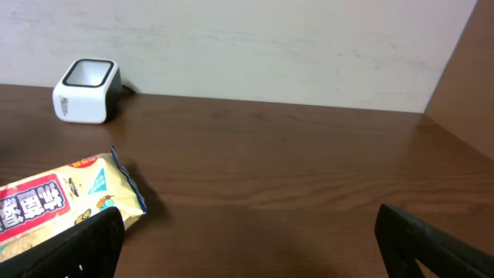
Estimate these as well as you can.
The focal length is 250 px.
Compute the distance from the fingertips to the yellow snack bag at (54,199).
Around 225 mm.
